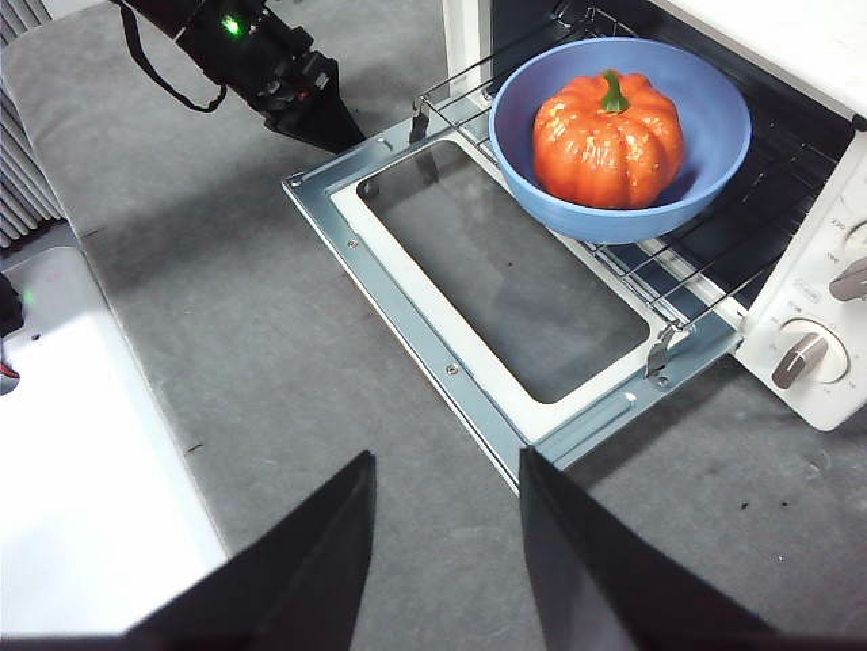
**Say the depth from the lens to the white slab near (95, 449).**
396mm

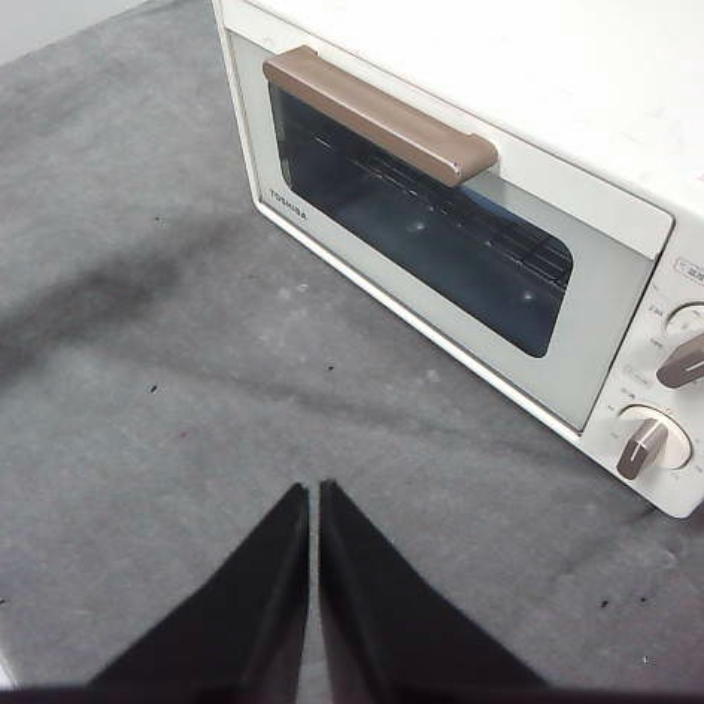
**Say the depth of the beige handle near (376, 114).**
323mm

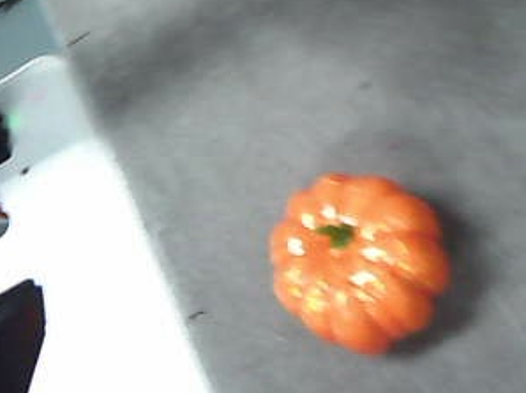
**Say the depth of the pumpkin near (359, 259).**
360mm

